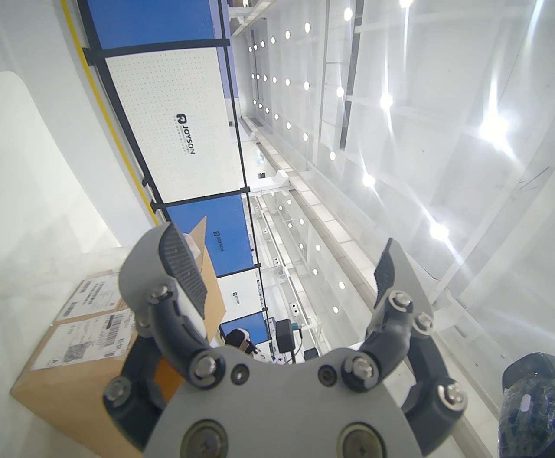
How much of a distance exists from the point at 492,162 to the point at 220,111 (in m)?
4.37

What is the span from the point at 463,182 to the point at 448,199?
43.4 cm

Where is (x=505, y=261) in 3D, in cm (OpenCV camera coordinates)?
(370.8, 55.2, 319.3)

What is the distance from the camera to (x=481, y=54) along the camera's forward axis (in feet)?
9.45

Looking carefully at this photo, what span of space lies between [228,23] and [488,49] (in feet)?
13.02

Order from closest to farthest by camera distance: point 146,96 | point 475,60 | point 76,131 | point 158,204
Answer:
1. point 76,131
2. point 146,96
3. point 158,204
4. point 475,60

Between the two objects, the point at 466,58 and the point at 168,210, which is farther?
the point at 466,58

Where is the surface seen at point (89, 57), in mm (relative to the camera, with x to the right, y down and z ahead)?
(-1585, -1397, 1520)

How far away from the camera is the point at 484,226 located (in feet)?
11.32

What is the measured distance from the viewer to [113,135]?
5.992 ft

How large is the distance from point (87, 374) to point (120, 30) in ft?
7.81

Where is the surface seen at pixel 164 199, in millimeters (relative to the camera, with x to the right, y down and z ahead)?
(-1429, -351, 2445)

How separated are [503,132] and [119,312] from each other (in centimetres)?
490.0

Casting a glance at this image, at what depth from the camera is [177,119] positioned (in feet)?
6.53

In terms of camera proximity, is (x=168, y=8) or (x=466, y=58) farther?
(x=466, y=58)

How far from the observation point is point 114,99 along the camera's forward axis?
1.74 m

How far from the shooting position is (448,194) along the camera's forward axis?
4.07 m

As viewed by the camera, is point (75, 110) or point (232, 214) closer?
point (75, 110)

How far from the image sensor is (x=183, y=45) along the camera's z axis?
5.408ft

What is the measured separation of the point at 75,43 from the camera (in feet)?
4.46

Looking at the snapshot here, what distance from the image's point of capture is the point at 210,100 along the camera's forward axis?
77.83 inches

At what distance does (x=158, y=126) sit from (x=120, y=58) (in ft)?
1.91

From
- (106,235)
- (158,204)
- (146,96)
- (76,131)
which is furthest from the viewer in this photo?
(158,204)
